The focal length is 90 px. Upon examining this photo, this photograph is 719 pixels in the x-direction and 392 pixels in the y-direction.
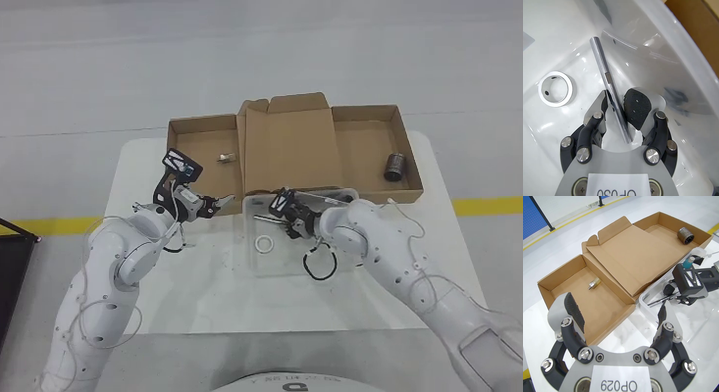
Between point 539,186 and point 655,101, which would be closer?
point 655,101

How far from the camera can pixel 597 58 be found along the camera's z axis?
0.351ft

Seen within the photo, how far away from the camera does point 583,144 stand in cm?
6.2

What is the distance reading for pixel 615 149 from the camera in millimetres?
128

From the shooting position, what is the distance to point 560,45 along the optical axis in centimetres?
12.1

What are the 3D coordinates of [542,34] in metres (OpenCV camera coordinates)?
(-0.111, -0.089, 0.120)

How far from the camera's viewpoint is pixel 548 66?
0.123 m

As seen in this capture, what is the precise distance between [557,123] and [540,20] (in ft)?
0.496

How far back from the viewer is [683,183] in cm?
13.0

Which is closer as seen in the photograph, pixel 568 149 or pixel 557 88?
pixel 568 149

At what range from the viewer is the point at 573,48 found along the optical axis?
12.1 centimetres

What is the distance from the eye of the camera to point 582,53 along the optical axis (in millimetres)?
121

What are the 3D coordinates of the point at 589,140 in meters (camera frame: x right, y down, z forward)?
(-0.023, 0.031, 0.064)

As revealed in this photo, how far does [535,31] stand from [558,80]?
8.0 centimetres

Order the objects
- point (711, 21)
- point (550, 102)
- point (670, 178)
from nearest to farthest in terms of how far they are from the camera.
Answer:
1. point (670, 178)
2. point (711, 21)
3. point (550, 102)

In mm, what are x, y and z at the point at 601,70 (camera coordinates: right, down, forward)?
(-25, -33, 110)

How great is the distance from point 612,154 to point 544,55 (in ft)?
0.499

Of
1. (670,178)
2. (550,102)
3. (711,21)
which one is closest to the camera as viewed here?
(670,178)

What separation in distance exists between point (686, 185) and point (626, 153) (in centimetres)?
15.8

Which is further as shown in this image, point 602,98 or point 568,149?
point 602,98

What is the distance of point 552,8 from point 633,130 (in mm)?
210

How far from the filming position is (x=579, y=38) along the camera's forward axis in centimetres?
12.0

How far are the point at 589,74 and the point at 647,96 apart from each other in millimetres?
84
